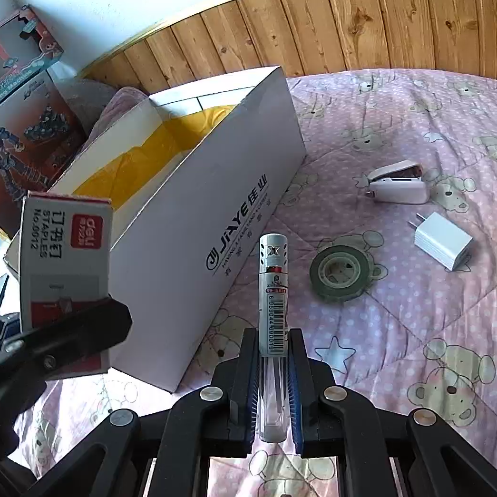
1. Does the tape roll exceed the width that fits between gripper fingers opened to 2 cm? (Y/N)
Y.
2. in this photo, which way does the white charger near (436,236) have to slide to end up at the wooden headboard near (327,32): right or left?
Left.
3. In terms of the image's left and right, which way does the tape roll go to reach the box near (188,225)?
Left.
